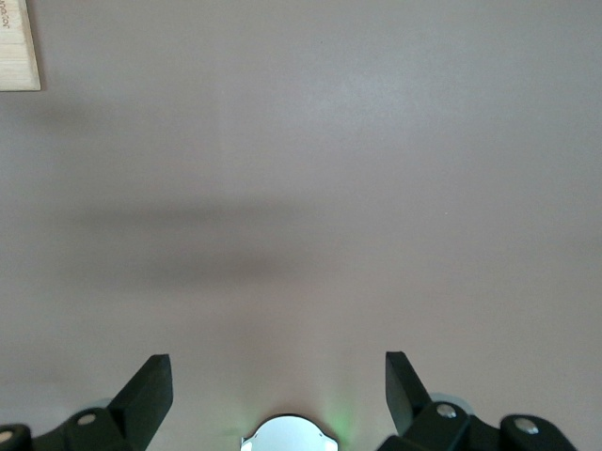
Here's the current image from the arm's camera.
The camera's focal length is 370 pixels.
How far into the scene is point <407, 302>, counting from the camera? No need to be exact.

around 0.64 m

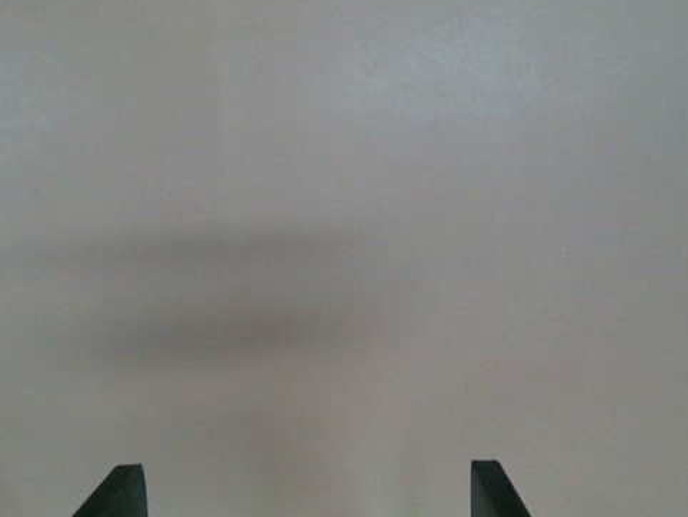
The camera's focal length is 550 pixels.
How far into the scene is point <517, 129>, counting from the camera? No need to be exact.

around 0.58 m

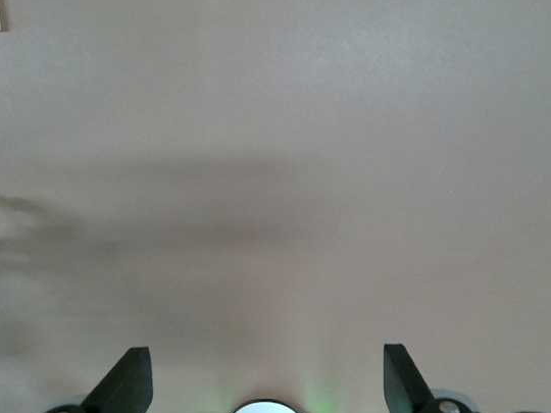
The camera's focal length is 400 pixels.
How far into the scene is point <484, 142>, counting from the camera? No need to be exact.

around 0.56 m

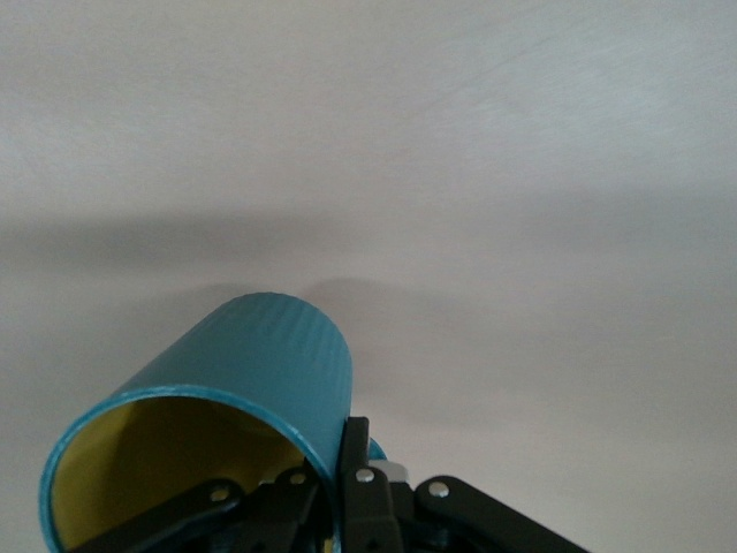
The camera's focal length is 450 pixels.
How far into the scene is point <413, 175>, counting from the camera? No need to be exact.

around 0.24 m

